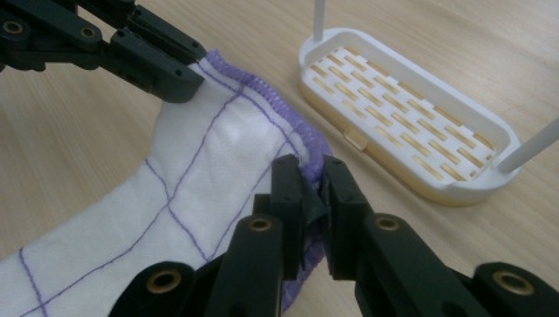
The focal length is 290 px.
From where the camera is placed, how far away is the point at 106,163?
21.4 centimetres

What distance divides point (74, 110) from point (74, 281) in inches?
5.64

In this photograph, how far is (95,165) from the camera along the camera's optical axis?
213 millimetres

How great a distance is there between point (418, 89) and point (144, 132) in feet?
0.695

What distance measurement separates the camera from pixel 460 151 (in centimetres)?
18.6

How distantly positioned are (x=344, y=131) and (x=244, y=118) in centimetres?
10.6

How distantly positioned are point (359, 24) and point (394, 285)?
27.2 cm

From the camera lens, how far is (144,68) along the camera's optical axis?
0.129 m

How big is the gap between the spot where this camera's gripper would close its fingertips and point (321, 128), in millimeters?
111

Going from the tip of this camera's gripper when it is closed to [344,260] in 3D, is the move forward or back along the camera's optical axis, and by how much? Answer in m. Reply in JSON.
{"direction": "back", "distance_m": 0.036}

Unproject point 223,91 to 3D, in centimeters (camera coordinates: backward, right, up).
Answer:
(-13.1, -2.5, 3.0)

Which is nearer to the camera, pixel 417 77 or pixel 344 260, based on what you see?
pixel 344 260

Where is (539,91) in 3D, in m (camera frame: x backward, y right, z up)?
(-0.221, 0.202, 0.052)

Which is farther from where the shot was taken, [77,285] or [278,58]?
[278,58]

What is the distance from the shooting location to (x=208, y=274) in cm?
6.0

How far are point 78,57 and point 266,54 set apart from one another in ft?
0.552

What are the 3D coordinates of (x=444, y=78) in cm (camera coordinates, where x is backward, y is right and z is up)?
(-23.3, 13.6, 6.5)

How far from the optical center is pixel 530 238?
16.9cm

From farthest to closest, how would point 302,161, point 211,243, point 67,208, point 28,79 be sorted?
point 28,79 → point 67,208 → point 211,243 → point 302,161

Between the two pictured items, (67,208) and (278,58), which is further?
(278,58)

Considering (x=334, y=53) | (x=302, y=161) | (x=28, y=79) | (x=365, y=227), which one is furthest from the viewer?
(x=28, y=79)

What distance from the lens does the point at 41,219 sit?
195 millimetres

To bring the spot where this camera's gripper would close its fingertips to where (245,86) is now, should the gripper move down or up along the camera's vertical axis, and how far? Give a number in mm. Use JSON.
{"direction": "up", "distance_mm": 38}

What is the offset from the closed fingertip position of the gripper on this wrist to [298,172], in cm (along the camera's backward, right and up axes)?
(1.8, -0.2, 0.2)

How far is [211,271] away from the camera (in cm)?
6.1

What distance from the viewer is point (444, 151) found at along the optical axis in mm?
187

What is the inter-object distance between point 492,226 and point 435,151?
0.056 meters
